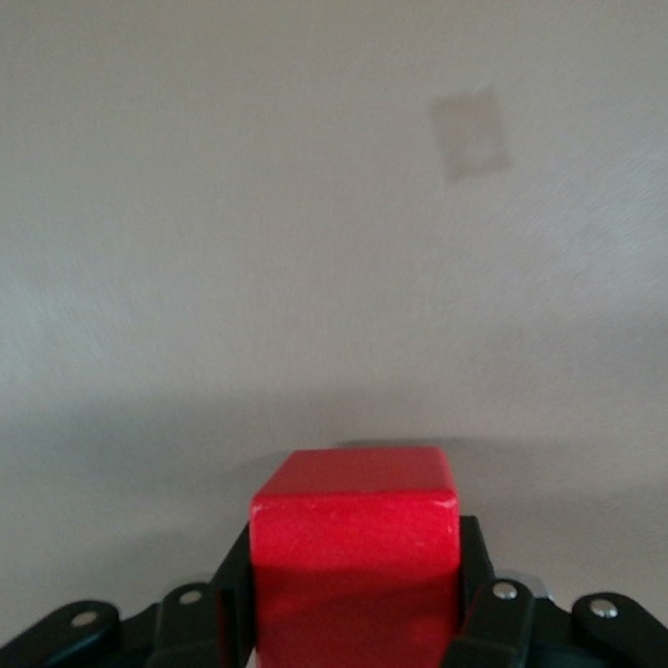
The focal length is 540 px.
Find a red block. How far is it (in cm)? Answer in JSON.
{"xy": [355, 528], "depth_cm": 12.8}
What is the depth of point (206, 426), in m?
0.186
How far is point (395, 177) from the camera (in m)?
0.184
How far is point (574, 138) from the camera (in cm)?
18.4
